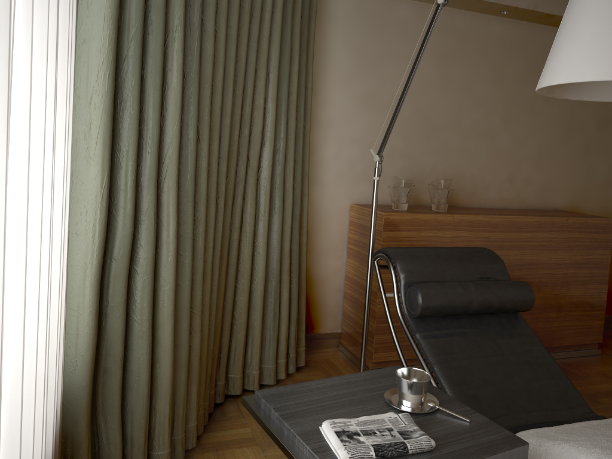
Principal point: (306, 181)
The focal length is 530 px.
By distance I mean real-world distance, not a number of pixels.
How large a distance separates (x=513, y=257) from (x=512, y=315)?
940mm

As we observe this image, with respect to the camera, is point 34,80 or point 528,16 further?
point 528,16

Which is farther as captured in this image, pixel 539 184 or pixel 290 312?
pixel 539 184

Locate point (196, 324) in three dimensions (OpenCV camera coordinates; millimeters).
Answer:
(-419, 544, 2017)

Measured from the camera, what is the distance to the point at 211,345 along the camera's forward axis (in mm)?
2202

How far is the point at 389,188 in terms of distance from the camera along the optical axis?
2978mm

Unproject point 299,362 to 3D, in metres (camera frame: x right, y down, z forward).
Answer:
(-0.03, 0.98, 2.88)

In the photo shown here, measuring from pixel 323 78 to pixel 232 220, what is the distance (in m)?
1.16

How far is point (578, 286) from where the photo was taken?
131 inches

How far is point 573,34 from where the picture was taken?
54.2 inches

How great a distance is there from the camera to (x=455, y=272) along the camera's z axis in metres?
2.26

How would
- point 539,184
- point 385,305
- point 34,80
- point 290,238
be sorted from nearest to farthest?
point 34,80, point 385,305, point 290,238, point 539,184

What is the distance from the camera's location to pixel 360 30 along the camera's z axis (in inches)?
124

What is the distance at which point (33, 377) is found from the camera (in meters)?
0.84

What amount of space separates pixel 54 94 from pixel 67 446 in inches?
46.8

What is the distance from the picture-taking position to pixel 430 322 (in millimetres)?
2102

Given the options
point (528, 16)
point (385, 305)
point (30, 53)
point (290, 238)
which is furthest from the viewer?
point (528, 16)

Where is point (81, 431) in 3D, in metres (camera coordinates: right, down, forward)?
(-0.67, 0.75, 1.58)

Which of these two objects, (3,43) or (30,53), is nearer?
(3,43)

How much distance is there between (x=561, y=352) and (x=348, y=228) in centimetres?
158

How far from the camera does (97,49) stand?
1.51 m

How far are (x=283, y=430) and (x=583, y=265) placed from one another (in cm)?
269

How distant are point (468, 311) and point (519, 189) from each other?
1.82 metres
